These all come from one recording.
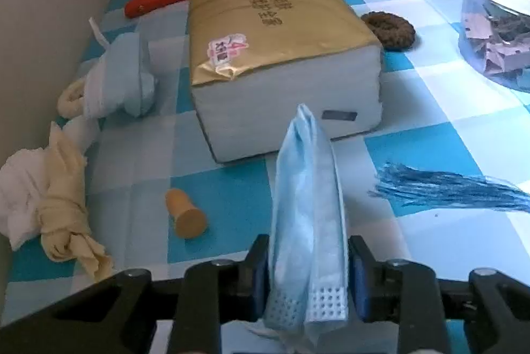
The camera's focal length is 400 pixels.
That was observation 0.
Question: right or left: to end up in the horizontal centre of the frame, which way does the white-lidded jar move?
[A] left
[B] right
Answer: [A]

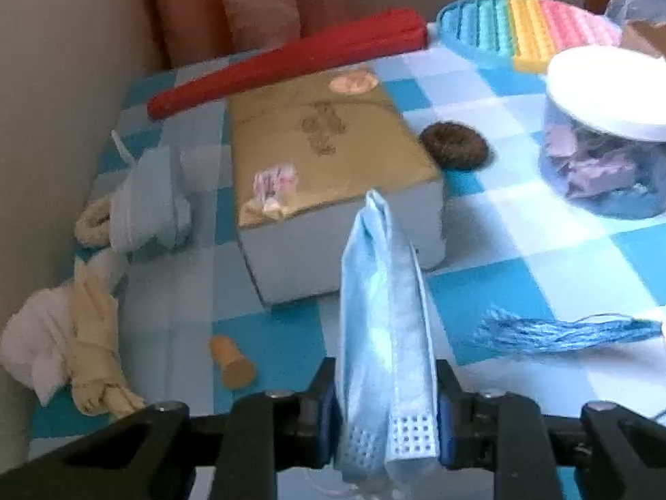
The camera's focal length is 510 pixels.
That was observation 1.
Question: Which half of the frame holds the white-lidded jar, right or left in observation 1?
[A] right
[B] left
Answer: [A]

